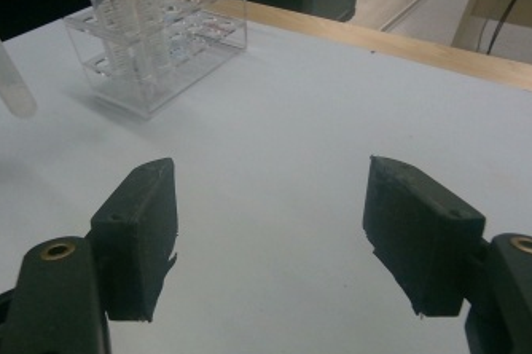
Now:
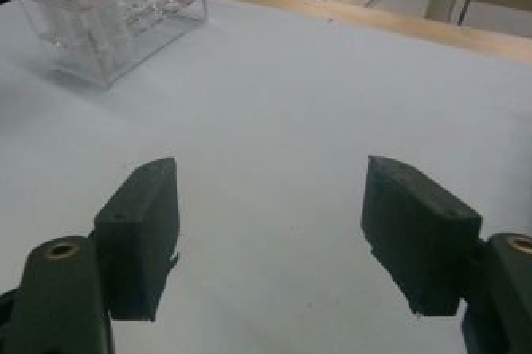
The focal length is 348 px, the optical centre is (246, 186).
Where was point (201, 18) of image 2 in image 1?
[241, 46]
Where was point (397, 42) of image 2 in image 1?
[444, 77]
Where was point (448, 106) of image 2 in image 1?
[505, 150]
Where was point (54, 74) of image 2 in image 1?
[95, 100]
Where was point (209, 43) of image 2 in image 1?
[249, 73]
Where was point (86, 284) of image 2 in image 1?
on the gripper
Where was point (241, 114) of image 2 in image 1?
[285, 151]
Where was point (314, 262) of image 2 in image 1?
[370, 324]
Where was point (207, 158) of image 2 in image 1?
[252, 199]
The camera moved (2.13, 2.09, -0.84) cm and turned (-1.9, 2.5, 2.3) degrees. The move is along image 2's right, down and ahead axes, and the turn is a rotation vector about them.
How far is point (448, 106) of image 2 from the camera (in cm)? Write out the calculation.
In image 1: (505, 150)
Lens distortion: small
With the camera's turn undone = (505, 150) rotated by (1.9, -2.5, -2.3) degrees = (481, 130)
Parallax in x = 481 - 448 = 33 px
Pixels from centre = 481 - 246 = 235 px
Depth = (focal length * move right - pixels from centre * move ahead) / parallax = (348 * 2.13 - 235 * (-0.84)) / 33 = (741.24 - (-197.4)) / 33 = 938.64 / 33 = 28.4 cm
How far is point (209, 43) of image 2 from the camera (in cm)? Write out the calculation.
In image 1: (249, 73)
Lens distortion: small
With the camera's turn undone = (249, 73) rotated by (1.9, -2.5, -2.3) degrees = (229, 60)
Parallax in x = 229 - 209 = 20 px
Pixels from centre = 229 - 246 = -17 px
Depth = (focal length * move right - pixels from centre * move ahead) / parallax = (348 * 2.13 - (-17) * (-0.84)) / 20 = (741.24 - 14.28) / 20 = 726.96 / 20 = 36.3 cm
